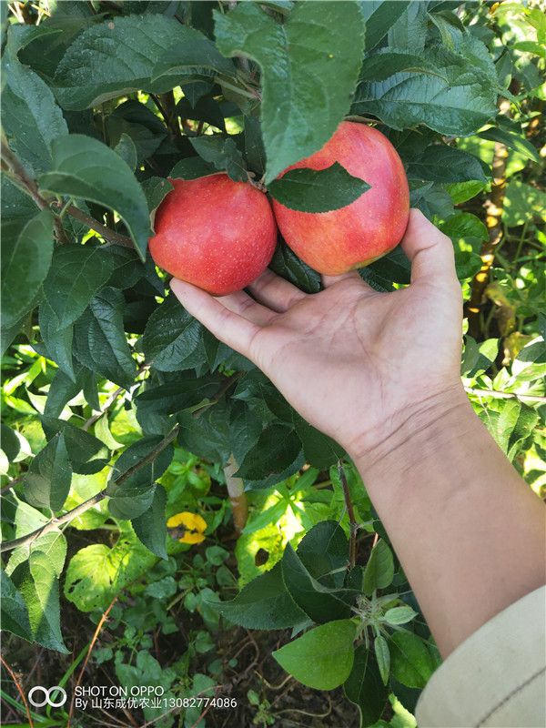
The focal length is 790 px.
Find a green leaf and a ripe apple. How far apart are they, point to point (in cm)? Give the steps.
Green leaf: pixel (120, 59), depth ≈ 43.2 cm
Ripe apple: pixel (357, 217), depth ≈ 47.4 cm
Difference across the image ≈ 15.6 cm
Depth difference = 47.4 - 43.2 = 4.2 cm
Distance = √(difference across the image² + depth difference²) = √(15.6² + 4.2²) = 16.2 cm
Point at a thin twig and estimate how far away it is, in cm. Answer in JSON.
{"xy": [350, 517], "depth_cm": 59.2}
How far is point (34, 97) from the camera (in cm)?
43.9
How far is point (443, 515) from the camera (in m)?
0.47
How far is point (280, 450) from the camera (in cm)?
61.7
